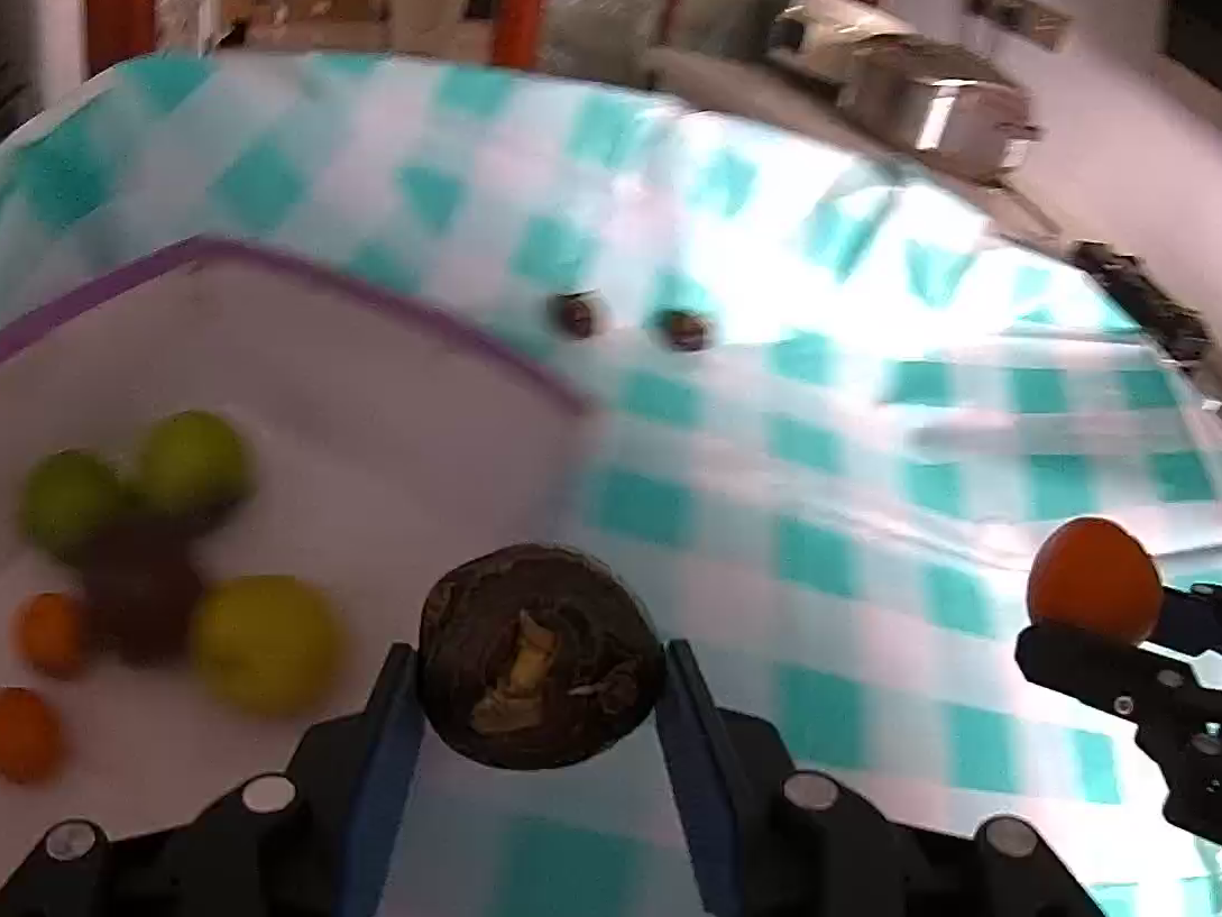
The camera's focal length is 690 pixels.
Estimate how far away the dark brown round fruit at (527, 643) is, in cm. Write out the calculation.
Actual size: about 3.9 cm
Endpoints: (488, 554), (579, 760)
Size in the image = sqrt((579 - 488)^2 + (760 - 554)^2) = 225 px
Distance = focal length * actual size / size in the image = 690 * 3.9 / 225 = 12.0 cm
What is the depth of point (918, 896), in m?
0.060
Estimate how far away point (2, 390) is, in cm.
25.3
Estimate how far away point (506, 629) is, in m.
0.115
